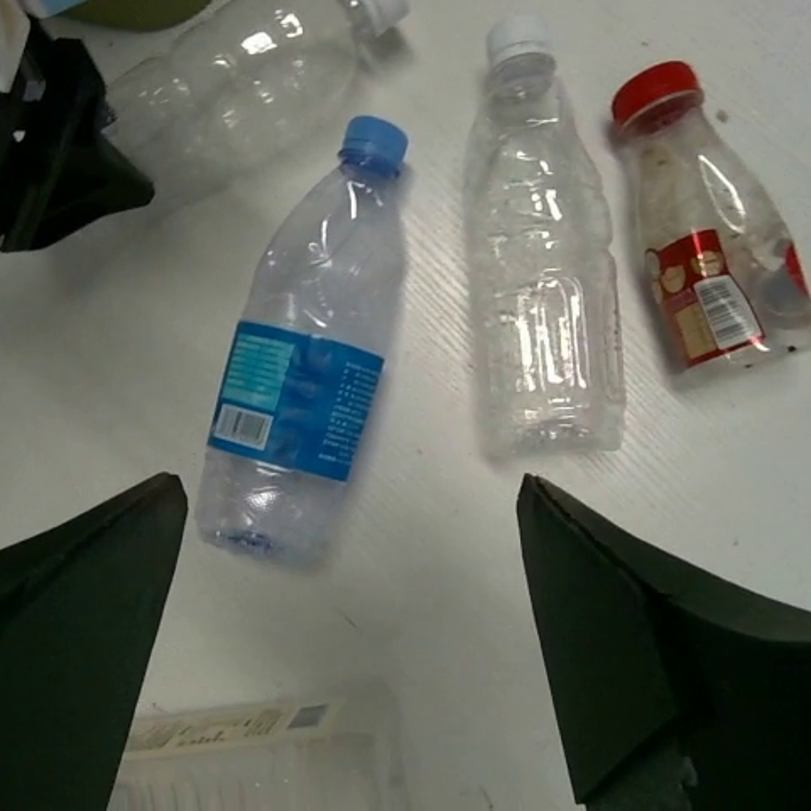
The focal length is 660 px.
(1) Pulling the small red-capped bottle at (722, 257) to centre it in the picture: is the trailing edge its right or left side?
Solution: Right.
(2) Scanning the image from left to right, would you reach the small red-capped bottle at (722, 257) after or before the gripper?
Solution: After.
